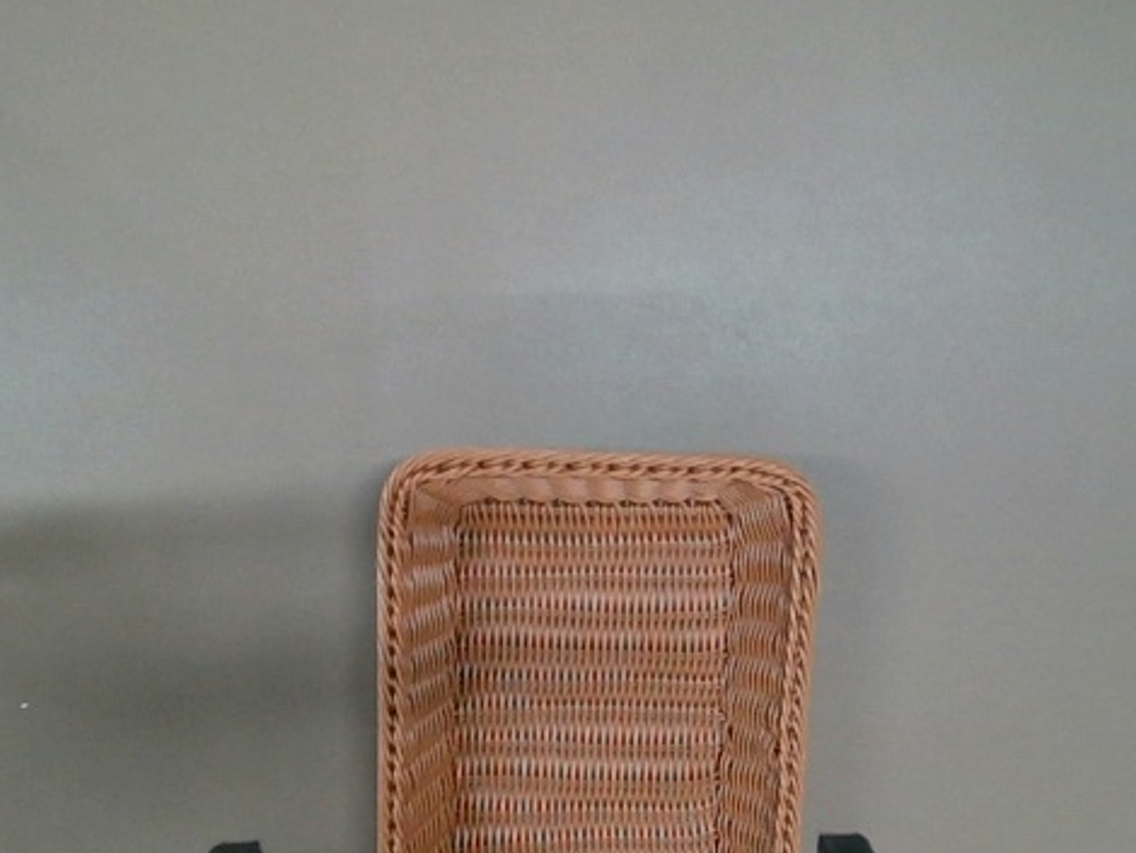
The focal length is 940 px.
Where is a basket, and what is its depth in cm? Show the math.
Location: (595, 617)
Edge pixels: (380, 737), (801, 737)
Size in pixels = 801 − 380 = 421 px
Actual size ≈ 23.9 cm
Depth = focal length × actual size ÷ size in pixels = 940 × 23.9 ÷ 421 = 53.4 cm
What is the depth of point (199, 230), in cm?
54.7
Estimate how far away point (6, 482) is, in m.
0.563
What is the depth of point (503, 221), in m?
0.552
